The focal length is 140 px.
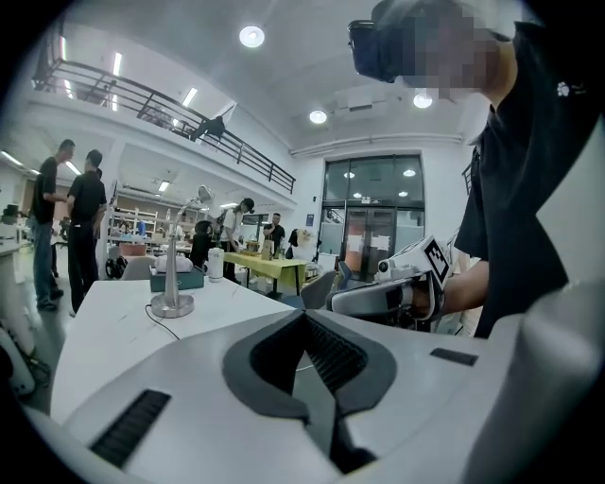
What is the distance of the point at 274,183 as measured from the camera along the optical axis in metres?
4.621

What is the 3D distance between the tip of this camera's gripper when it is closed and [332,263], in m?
4.534

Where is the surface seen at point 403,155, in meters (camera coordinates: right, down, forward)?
(3.412, -2.922, 3.849)

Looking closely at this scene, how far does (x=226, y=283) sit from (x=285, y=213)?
5.054m

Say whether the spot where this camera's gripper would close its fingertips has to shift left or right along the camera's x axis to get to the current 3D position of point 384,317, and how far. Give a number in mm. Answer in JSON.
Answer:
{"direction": "right", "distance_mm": 80}

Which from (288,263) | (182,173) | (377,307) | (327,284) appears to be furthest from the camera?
(182,173)

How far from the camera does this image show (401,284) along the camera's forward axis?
0.459ft

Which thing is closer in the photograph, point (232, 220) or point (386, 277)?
point (386, 277)

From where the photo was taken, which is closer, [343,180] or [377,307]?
[377,307]

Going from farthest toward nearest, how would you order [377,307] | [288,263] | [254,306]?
[288,263] > [254,306] > [377,307]

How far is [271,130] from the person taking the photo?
13.488ft

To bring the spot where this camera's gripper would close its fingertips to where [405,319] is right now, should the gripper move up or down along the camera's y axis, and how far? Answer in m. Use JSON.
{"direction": "down", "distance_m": 0.043}

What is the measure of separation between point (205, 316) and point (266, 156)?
4920mm

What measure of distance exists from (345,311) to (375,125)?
5.761 m

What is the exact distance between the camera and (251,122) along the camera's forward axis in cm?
351.7

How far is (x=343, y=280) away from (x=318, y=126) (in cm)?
533.2

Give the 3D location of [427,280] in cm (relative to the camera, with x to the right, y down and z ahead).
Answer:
(15.1, 4.7, 13.7)

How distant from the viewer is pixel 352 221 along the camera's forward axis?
459.7 centimetres

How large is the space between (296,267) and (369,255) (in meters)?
3.093

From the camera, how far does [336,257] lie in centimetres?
449.2

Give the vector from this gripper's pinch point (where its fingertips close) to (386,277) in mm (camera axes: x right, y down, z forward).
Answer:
(120, 2, 88)

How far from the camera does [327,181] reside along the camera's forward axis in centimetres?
513.4

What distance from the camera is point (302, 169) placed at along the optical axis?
5.344 meters

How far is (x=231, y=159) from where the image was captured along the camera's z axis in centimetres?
319.2

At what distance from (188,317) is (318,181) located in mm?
5346

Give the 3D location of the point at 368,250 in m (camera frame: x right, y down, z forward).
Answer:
(2.065, 0.305, 4.277)

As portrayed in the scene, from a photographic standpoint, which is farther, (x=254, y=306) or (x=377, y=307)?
(x=254, y=306)
